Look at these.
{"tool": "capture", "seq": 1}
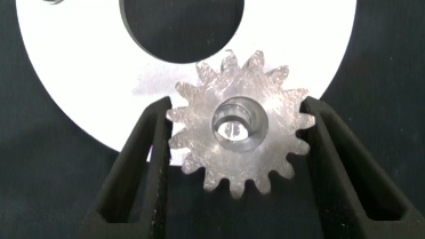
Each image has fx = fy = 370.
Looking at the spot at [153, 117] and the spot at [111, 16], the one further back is the spot at [111, 16].
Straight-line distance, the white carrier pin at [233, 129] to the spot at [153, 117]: 24 mm.
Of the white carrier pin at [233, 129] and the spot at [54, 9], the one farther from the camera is the spot at [54, 9].
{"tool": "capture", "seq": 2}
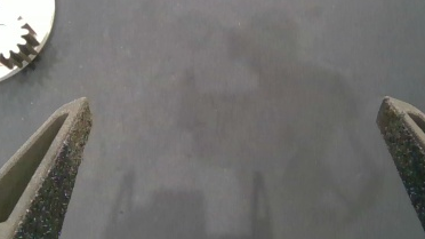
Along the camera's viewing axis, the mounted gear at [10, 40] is 285 mm out.
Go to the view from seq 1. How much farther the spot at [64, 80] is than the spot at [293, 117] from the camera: 52 mm.
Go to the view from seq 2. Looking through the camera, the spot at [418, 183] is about 103 mm away.
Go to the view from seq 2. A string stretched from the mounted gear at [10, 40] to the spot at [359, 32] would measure 293 mm.
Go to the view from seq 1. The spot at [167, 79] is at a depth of 153 mm.
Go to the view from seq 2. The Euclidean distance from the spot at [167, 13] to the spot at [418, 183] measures 264 mm.
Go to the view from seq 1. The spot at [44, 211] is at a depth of 174 mm.
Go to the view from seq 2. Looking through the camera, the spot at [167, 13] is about 323 mm away.
